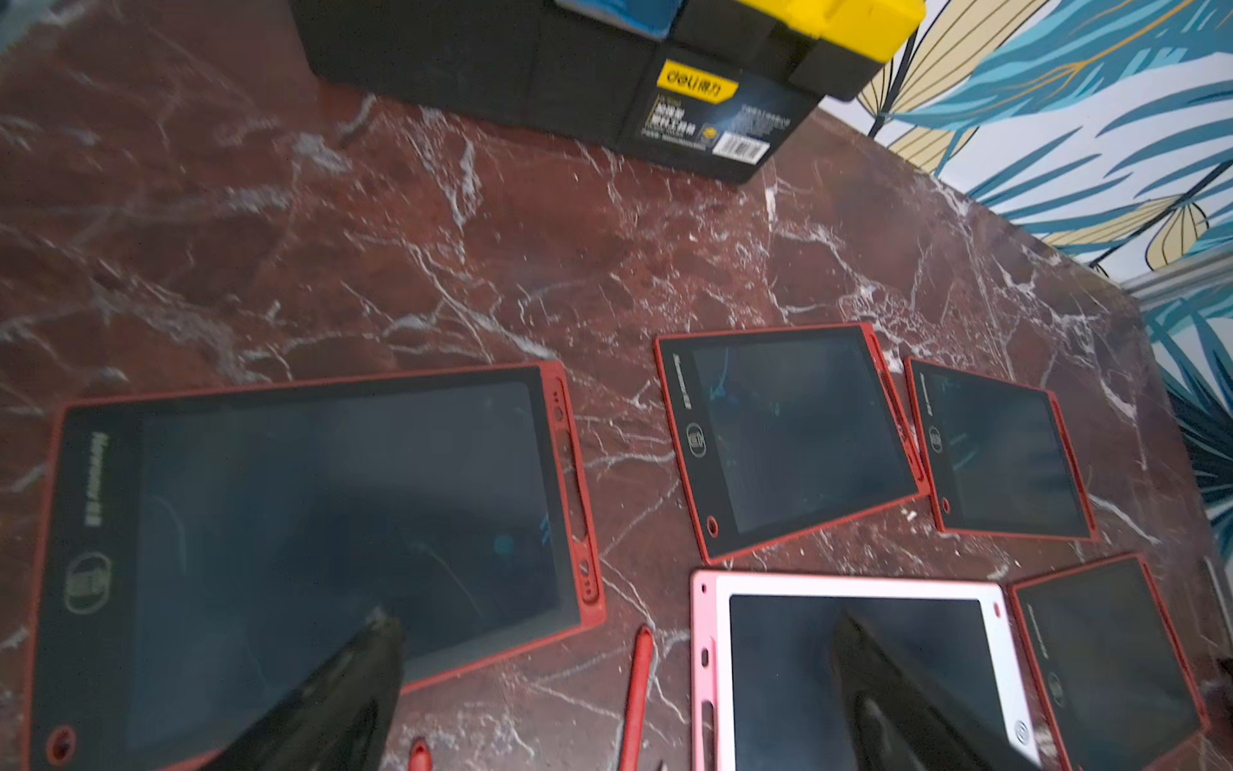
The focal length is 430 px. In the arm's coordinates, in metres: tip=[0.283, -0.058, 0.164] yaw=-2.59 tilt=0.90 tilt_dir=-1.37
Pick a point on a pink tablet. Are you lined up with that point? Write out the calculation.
Pink tablet: at (764, 617)
Going straight down, the gripper lands at: (502, 588)
Gap right in the picture ~ 0.161 m
Gap up in the picture ~ -0.020 m
Picture right, in the arm's axes = (cos(yaw), sin(yaw)) = (cos(-2.59), sin(-2.59)) = (-0.852, -0.524)
Picture up, in the arm's axes = (-sin(yaw), cos(yaw)) = (0.524, -0.852)
Move = gap right * picture right + gap up * picture up = 0.161 * (-0.852, -0.524) + (-0.020) * (0.524, -0.852) = (-0.148, -0.067) m
Target = tip + move = (0.283, -0.058) + (-0.148, -0.067) = (0.135, -0.125) m
Distance to move = sqrt((-0.148)**2 + (-0.067)**2) = 0.162 m
Lined up (within 0.02 m)? 0.162 >= 0.02, so no
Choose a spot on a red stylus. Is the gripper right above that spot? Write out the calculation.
Red stylus: at (644, 649)
Going straight down, the gripper lands at: (502, 588)
Gap right in the picture ~ 0.079 m
Gap up in the picture ~ -0.031 m
Picture right, in the arm's axes = (cos(yaw), sin(yaw)) = (cos(-2.59), sin(-2.59)) = (-0.852, -0.524)
Picture up, in the arm's axes = (-sin(yaw), cos(yaw)) = (0.524, -0.852)
Move = gap right * picture right + gap up * picture up = 0.079 * (-0.852, -0.524) + (-0.031) * (0.524, -0.852) = (-0.084, -0.015) m
Target = tip + move = (0.283, -0.058) + (-0.084, -0.015) = (0.199, -0.073) m
Distance to move = sqrt((-0.084)**2 + (-0.015)**2) = 0.085 m
Lined up (within 0.02 m)? 0.085 >= 0.02, so no
